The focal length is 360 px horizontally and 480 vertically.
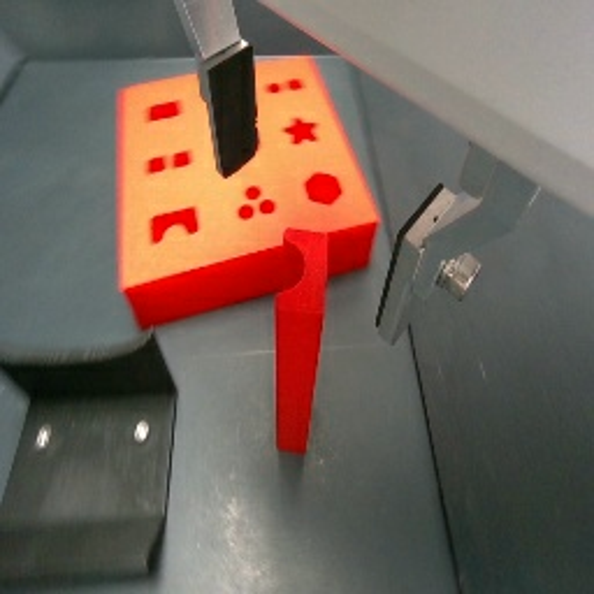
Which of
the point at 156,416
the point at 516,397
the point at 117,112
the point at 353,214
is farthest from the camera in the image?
the point at 117,112

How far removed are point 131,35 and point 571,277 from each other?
57.7 centimetres

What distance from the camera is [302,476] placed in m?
0.278

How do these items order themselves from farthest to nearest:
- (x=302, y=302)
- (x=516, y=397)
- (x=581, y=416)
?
1. (x=516, y=397)
2. (x=581, y=416)
3. (x=302, y=302)

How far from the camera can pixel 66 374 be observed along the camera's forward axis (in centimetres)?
26.7

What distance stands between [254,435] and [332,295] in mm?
126

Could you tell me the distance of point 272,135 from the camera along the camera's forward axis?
1.255 ft

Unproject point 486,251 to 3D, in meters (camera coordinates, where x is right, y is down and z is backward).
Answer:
(0.160, -0.028, -0.293)

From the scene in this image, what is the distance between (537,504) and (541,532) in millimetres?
12

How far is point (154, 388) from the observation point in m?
0.291

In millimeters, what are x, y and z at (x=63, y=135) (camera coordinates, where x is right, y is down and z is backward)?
(-290, -155, -459)

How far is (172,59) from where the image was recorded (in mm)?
541

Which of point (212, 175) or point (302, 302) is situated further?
point (212, 175)

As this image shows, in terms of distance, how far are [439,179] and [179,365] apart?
0.277 meters

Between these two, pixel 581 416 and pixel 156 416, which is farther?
pixel 156 416

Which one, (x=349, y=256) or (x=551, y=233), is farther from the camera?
(x=349, y=256)

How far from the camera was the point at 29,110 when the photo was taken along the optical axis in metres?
0.481

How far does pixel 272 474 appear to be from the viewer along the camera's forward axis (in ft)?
0.913

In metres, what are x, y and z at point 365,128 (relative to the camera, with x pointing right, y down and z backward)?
(0.098, -0.165, -0.471)

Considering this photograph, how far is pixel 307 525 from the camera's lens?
0.861ft

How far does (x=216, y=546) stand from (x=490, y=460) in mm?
197

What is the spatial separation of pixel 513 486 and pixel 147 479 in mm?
255

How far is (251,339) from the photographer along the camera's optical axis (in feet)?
1.084
